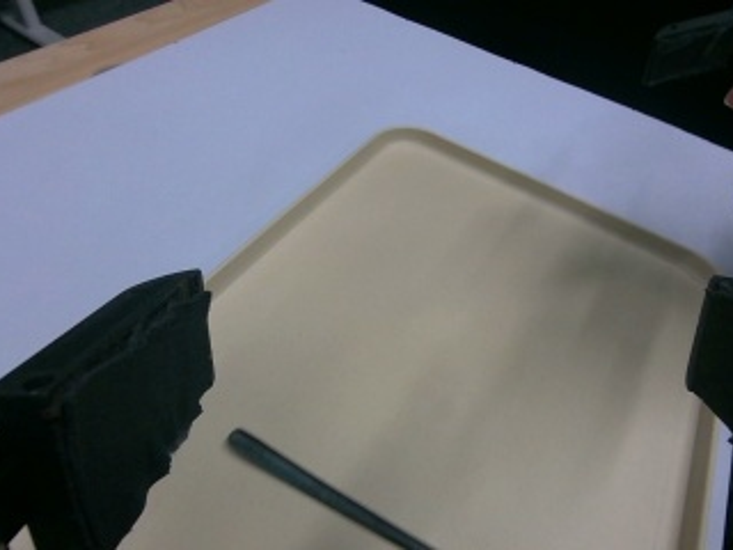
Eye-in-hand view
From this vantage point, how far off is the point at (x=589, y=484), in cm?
22.7
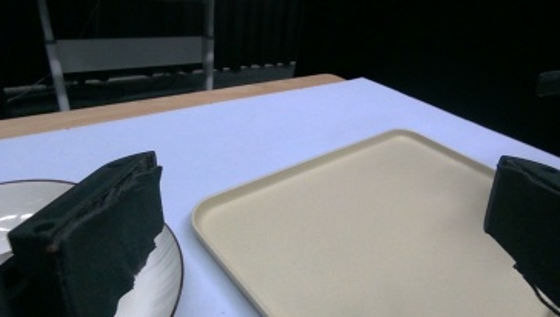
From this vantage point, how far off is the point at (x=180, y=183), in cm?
34.8
